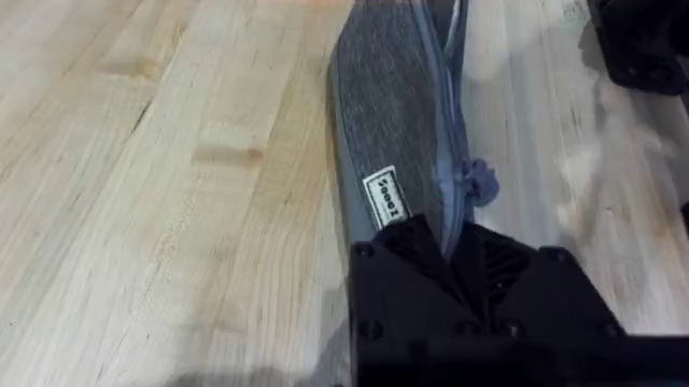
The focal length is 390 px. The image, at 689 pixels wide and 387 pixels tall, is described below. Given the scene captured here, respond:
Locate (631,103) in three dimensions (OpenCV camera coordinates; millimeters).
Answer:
(263, -85, 355)

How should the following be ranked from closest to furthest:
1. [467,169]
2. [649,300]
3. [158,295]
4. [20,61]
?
1. [467,169]
2. [158,295]
3. [649,300]
4. [20,61]

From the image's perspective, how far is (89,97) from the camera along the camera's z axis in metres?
0.279

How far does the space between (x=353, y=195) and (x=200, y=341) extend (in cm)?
11.7

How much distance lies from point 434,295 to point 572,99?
0.987 ft

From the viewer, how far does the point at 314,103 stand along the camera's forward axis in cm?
30.4

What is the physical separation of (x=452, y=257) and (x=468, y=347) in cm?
6.0

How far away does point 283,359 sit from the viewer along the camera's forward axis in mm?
212

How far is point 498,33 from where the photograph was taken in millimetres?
380

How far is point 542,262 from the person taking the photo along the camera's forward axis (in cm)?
14.8

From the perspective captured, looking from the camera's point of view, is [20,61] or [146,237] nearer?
[146,237]

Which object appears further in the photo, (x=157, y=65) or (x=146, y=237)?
(x=157, y=65)

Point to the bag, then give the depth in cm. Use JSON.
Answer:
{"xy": [401, 161], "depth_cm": 21.8}

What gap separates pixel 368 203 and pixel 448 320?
0.108 m

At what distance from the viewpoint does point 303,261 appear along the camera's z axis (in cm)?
24.0

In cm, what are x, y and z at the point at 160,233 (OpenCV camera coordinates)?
(-10.9, 2.2, 23.7)

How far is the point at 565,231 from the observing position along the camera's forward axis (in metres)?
0.277

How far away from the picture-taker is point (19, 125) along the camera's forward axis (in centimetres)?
26.0
